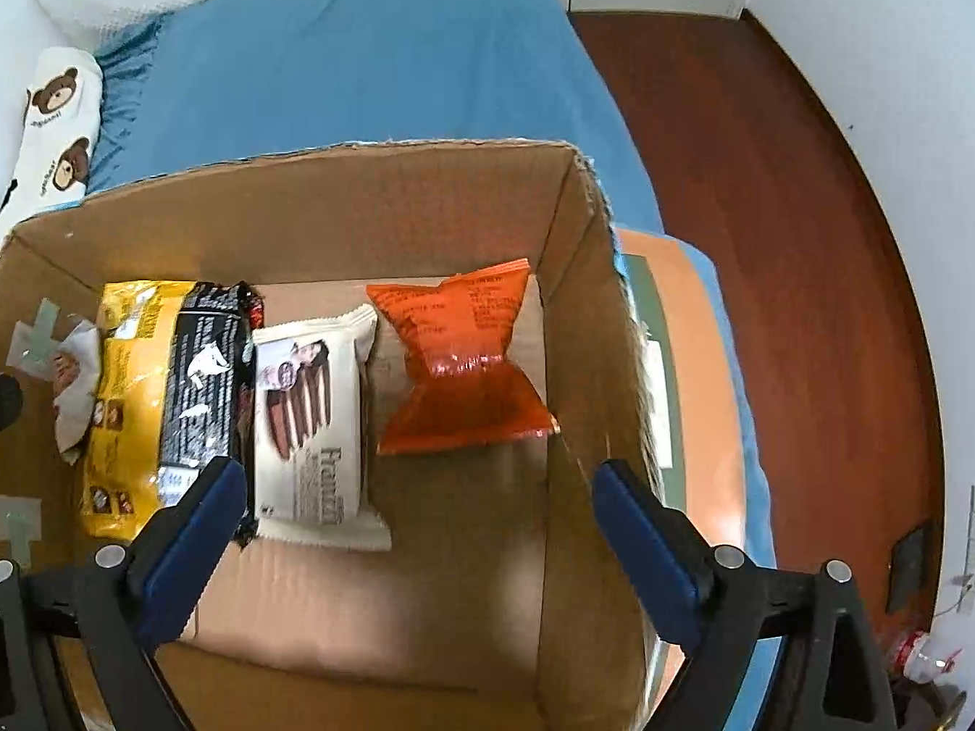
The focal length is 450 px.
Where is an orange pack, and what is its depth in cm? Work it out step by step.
Position in the image: (471, 395)
Edge pixels: (440, 283), (468, 444)
Span in pixels = √((468 - 440)² + (444 - 283)²) = 163 px
Actual span ≈ 8.4 cm
Depth = focal length · actual span / span in pixels = 450 · 8.4 / 163 = 23.2 cm
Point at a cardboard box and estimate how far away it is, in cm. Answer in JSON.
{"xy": [483, 653], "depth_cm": 19.9}
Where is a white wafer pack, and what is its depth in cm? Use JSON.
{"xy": [310, 365], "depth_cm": 22.7}
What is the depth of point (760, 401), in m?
0.91
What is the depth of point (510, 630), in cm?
20.2
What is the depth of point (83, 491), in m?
0.21
